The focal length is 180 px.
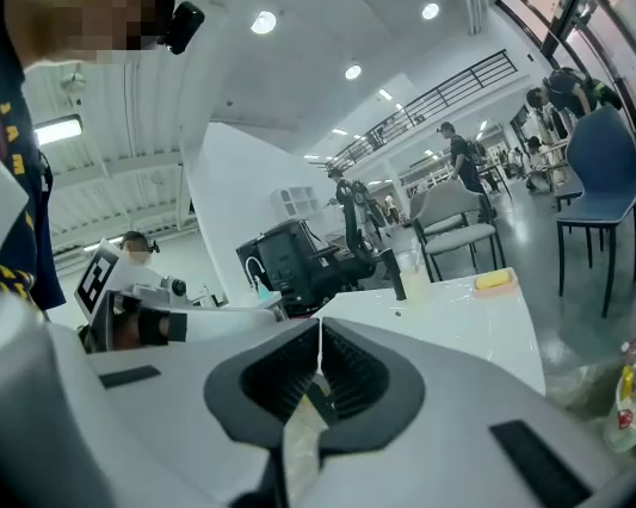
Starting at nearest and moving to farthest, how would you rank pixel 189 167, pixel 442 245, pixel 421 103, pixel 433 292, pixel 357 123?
pixel 433 292 → pixel 442 245 → pixel 189 167 → pixel 421 103 → pixel 357 123

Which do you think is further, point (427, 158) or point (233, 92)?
point (427, 158)

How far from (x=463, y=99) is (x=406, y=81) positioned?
1.92 metres

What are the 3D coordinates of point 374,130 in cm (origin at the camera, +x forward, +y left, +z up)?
(491.5, -184.7, 403.6)

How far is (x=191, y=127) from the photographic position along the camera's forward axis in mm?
1386

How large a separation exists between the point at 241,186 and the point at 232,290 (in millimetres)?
1662

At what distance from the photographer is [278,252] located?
1.84 metres

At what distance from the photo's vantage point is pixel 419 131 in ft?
13.38

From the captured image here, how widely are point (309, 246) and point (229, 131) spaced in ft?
8.96

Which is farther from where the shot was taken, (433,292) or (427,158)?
(427,158)

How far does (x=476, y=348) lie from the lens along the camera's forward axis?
0.864ft

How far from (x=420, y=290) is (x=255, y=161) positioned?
3.37 m

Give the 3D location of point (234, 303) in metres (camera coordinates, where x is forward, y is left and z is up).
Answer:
(1.632, 0.793, -0.484)

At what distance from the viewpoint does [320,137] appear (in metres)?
5.34

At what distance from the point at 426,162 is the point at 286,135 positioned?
4854 millimetres

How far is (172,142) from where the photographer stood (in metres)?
1.61

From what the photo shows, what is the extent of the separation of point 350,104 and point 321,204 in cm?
381.5

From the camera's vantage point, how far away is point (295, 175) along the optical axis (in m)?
3.67

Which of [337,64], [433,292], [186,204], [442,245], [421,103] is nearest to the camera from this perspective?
[433,292]

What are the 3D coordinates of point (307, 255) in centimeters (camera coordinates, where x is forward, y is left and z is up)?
(186.7, 11.2, -2.0)

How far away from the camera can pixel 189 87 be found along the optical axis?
99.0cm

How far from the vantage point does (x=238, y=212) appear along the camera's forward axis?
2389 mm

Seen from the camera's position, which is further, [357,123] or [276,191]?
[357,123]
